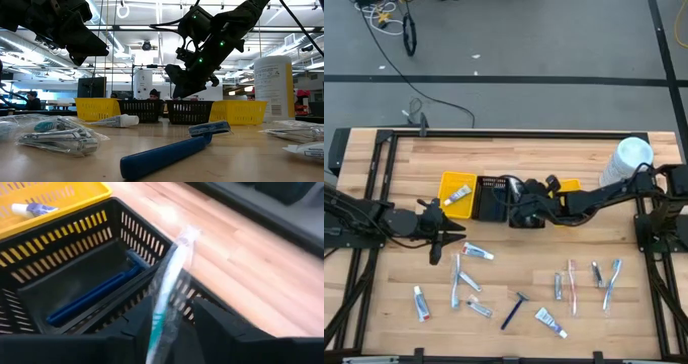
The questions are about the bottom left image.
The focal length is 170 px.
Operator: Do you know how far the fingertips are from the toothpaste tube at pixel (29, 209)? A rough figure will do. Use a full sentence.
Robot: Distance from the claw tips to the toothpaste tube at pixel (29, 209) is estimated at 23 cm.
